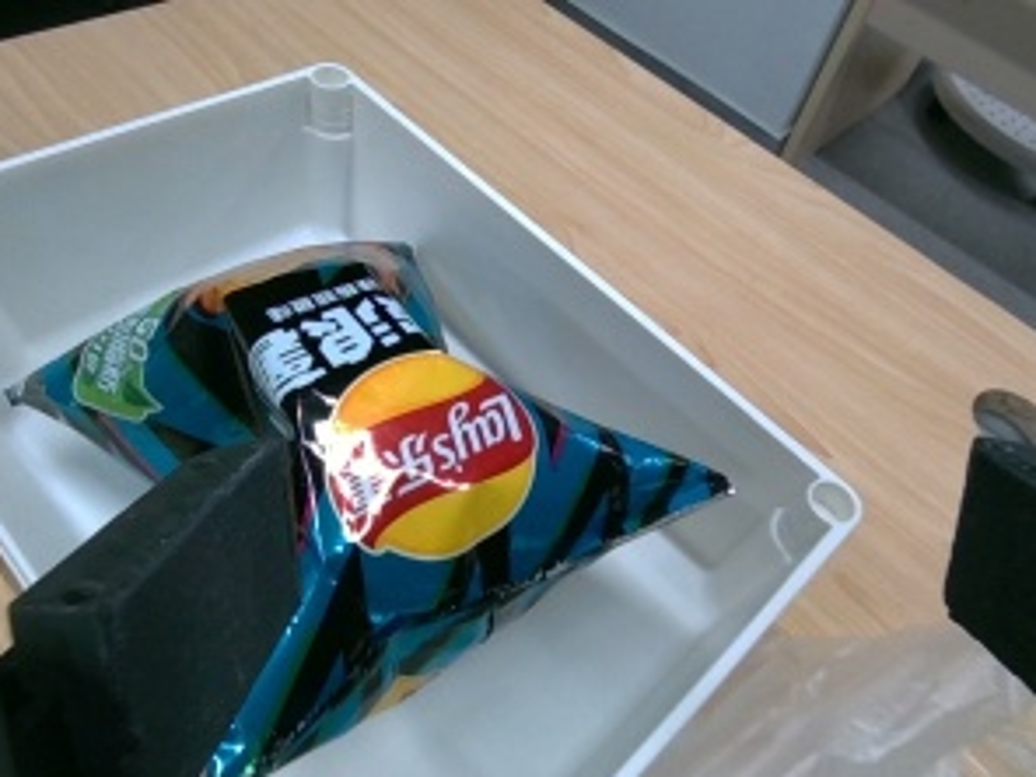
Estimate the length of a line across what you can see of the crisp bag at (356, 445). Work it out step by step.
Actual size ≈ 12.7 cm
Opposite edges: (258, 272), (471, 646)
Apparent size = sqrt((471 - 258)^2 + (646 - 272)^2) = 430 px
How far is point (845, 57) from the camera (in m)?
1.36
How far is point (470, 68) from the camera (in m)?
0.50
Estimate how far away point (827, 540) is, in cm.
24.2
